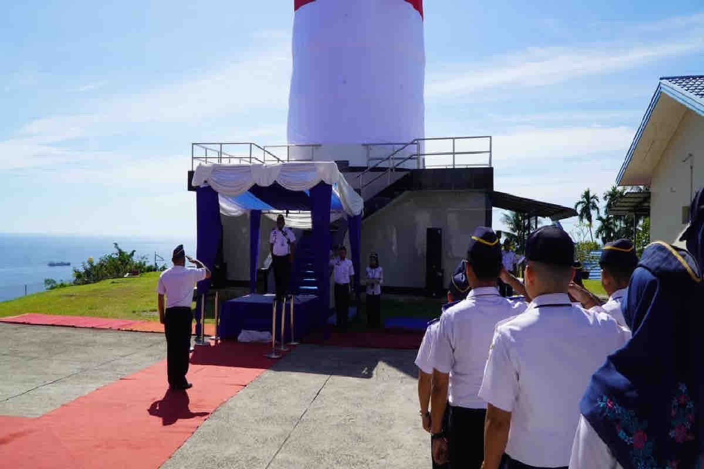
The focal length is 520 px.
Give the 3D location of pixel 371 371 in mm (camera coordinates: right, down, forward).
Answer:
(299, 2147, 8164)

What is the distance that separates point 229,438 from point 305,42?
58.8ft

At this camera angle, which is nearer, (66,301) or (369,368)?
(369,368)

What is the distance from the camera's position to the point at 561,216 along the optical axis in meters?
19.9

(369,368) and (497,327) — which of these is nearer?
(497,327)

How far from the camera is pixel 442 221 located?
16.9 m

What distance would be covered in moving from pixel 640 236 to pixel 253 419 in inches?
957

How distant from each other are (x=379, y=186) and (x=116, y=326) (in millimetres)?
9271

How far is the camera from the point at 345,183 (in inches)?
491

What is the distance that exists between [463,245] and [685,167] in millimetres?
6964

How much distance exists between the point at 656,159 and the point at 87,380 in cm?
1351

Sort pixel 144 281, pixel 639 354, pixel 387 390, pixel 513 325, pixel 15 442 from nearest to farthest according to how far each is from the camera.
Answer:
1. pixel 639 354
2. pixel 513 325
3. pixel 15 442
4. pixel 387 390
5. pixel 144 281

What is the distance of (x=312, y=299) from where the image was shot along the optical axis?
38.4 ft

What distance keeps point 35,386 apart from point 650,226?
1406 centimetres

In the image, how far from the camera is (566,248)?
223cm

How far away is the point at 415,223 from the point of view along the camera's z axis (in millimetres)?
17281

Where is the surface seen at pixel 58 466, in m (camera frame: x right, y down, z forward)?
(-2.56, 2.03, 4.55)

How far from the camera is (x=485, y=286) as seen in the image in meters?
3.11

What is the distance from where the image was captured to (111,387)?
23.0 ft

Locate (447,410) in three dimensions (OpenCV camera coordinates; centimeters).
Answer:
(60, 110, 325)

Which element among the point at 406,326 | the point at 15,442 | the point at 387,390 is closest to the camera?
the point at 15,442

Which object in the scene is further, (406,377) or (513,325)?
(406,377)

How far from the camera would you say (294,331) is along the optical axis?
10.4 meters
